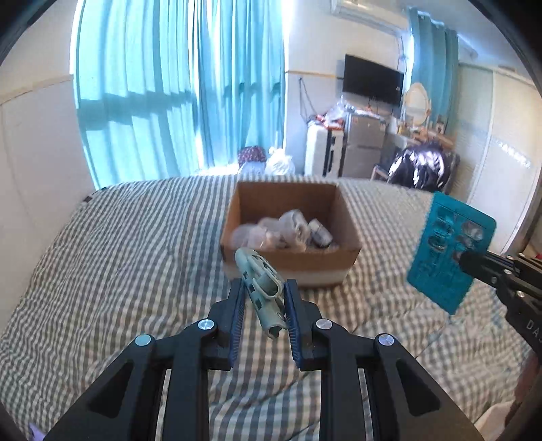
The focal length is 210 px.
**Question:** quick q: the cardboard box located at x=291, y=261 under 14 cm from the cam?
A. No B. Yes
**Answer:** A

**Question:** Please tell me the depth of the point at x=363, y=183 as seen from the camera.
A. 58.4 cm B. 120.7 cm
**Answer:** A

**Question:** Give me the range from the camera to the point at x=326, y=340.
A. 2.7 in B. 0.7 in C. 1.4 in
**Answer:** A

